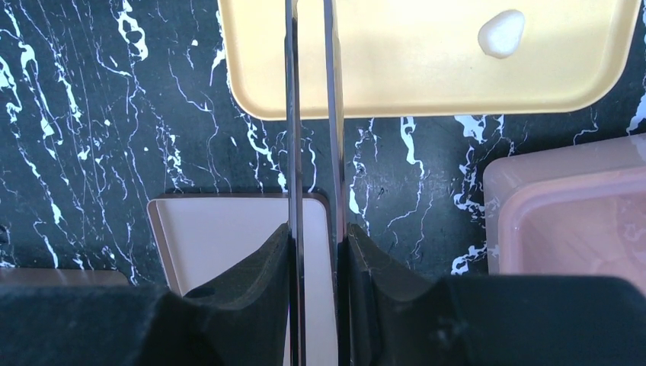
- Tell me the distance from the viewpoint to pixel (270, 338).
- Depth: 3.1 inches.
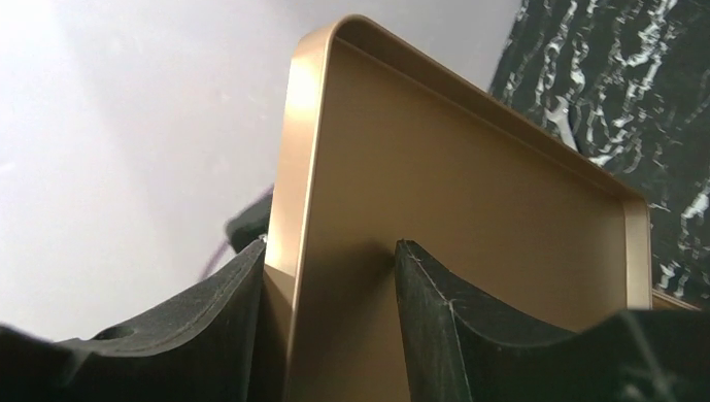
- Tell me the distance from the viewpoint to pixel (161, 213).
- Depth: 26.7 inches.
